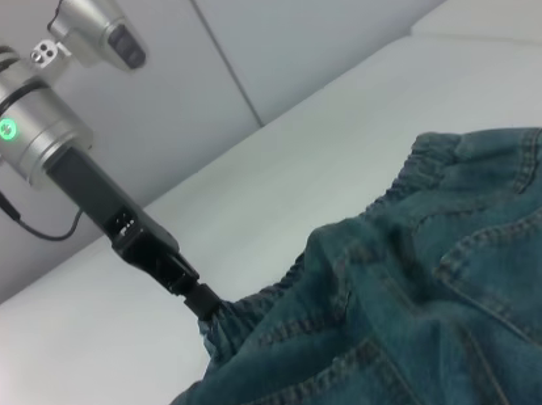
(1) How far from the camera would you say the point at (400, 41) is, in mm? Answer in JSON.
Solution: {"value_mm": 891}
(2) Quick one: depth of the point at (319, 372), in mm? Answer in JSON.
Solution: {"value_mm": 456}
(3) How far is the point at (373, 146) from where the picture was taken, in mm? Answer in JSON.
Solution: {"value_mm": 692}
